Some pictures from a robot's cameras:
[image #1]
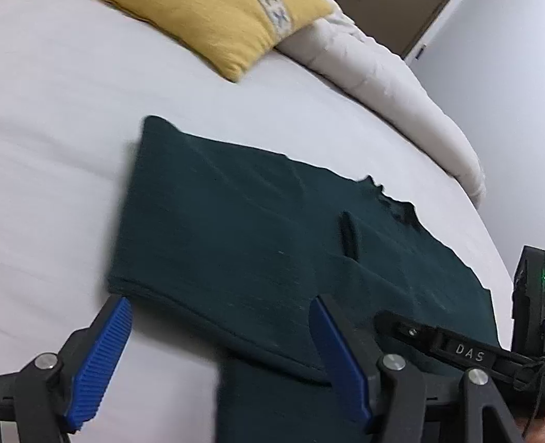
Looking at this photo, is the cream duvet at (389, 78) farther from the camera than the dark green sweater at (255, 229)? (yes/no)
Yes

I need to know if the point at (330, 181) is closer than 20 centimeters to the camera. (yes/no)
No

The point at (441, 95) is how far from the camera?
204.3 centimeters, roughly.

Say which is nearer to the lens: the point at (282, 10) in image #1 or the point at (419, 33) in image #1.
That's the point at (282, 10) in image #1.

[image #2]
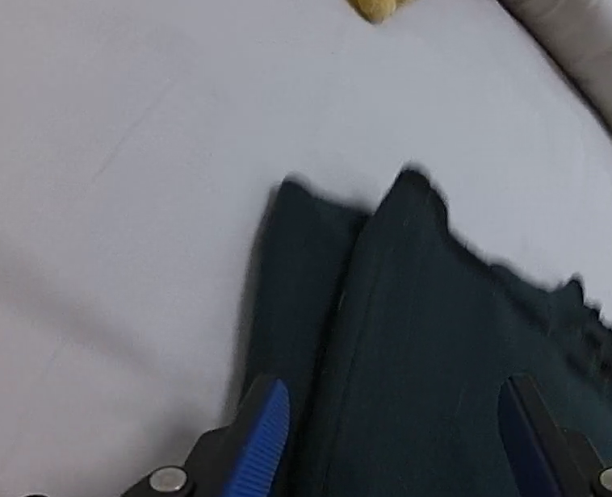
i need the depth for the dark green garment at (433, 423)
About 18.2 centimeters from the camera.

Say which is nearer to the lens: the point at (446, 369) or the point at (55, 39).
It's the point at (55, 39).

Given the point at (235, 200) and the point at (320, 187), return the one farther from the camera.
The point at (320, 187), by depth.

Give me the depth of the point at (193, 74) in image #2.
I'd estimate 19.8 centimeters.

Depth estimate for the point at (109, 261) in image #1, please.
It's 15.7 centimeters away.

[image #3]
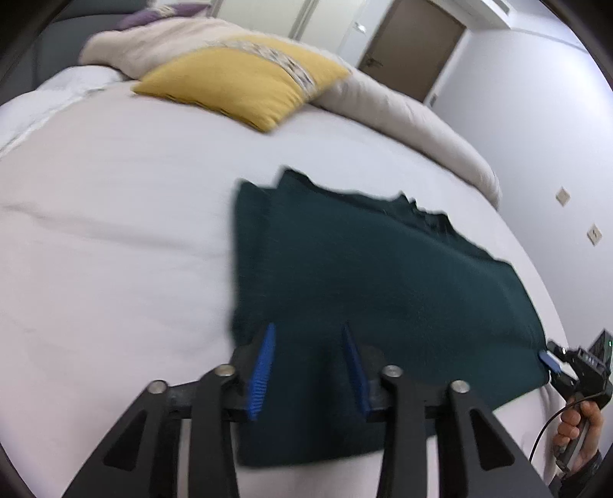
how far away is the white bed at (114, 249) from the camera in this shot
Looks like 13.8 centimeters.

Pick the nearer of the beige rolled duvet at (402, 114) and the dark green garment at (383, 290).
The dark green garment, it seems.

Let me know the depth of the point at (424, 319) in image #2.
It's roughly 20.7 centimeters from the lens.

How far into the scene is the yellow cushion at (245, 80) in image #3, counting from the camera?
I'd estimate 33.7 centimeters.

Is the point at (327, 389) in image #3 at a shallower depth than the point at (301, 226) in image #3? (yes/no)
Yes

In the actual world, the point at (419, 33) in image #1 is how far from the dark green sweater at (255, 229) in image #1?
roughly 300.6 centimeters

